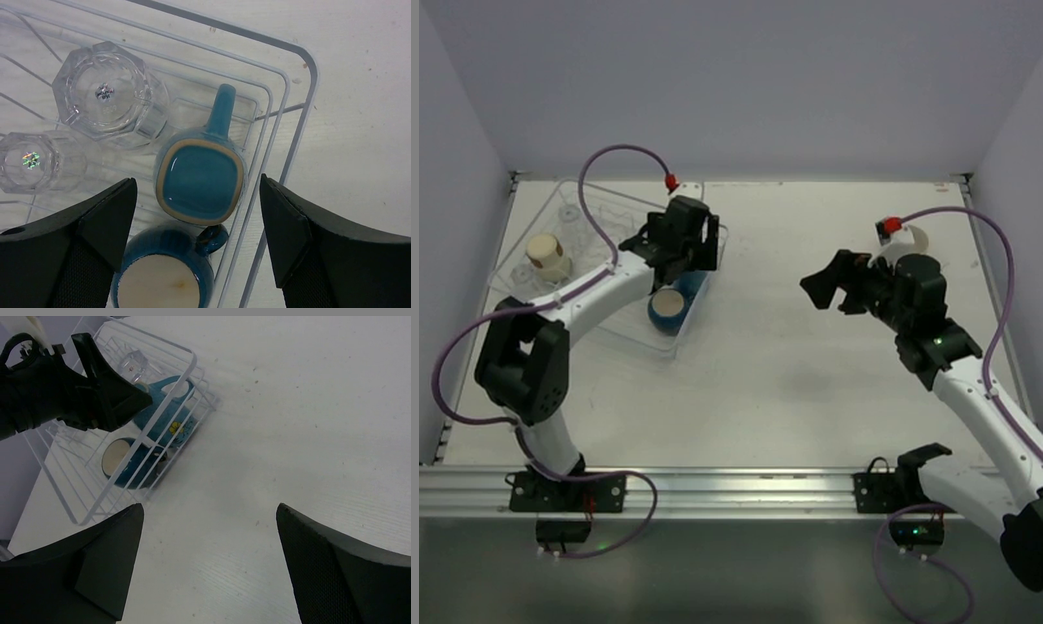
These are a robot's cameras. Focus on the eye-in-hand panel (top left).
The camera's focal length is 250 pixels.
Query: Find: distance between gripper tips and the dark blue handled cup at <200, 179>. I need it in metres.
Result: Around 0.011 metres.
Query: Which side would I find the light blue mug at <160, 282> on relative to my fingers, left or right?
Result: Left.
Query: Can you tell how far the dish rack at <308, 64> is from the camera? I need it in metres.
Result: Around 0.266 metres.
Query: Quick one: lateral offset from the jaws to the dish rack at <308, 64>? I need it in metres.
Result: Right: 0.115 metres.
